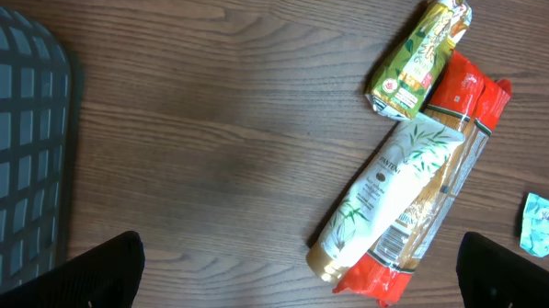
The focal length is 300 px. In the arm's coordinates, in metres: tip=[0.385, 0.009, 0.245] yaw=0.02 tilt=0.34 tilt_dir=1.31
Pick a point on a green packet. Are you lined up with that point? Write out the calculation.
Green packet: pixel (409, 70)
Going straight down, the gripper lands at: (273, 144)
Error right in the image ≈ 0.136 m
Error up in the image ≈ 0.080 m
Image right, in the arm's axes = (cos(yaw), sin(yaw)) = (cos(0.02), sin(0.02)) = (1.000, 0.020)
Image up, in the arm's axes = (-sin(yaw), cos(yaw)) = (-0.020, 1.000)
Move = error right · image right + error up · image up = 0.136 · (1.000, 0.020) + 0.080 · (-0.020, 1.000) = (0.134, 0.083) m
Goal = tip + move = (0.385, 0.009) + (0.134, 0.083) = (0.519, 0.092) m
Distance to move = √(0.134² + 0.083²) = 0.158 m
Lined up (within 0.02 m)? 0.158 ≥ 0.02, so no
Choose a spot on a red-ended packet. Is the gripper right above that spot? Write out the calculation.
Red-ended packet: pixel (471, 97)
Going straight down, the gripper lands at: (273, 144)
Error right in the image ≈ 0.202 m
Error up in the image ≈ 0.054 m
Image right, in the arm's axes = (cos(yaw), sin(yaw)) = (cos(0.02), sin(0.02)) = (1.000, 0.020)
Image up, in the arm's axes = (-sin(yaw), cos(yaw)) = (-0.020, 1.000)
Move = error right · image right + error up · image up = 0.202 · (1.000, 0.020) + 0.054 · (-0.020, 1.000) = (0.201, 0.058) m
Goal = tip + move = (0.385, 0.009) + (0.201, 0.058) = (0.586, 0.067) m
Distance to move = √(0.201² + 0.058²) = 0.209 m
Lined up (within 0.02 m)? 0.209 ≥ 0.02, so no
